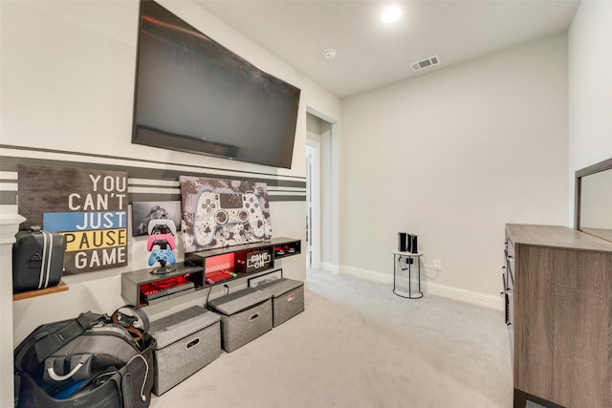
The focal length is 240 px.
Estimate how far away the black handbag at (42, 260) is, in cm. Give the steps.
Edge pixels: (34, 227), (34, 290)
True size ~ 28.0 cm
Apparent size = 290 - 227 = 63 px
Depth = focal length * true size / apparent size = 240 * 28.0 / 63 = 106.7 cm
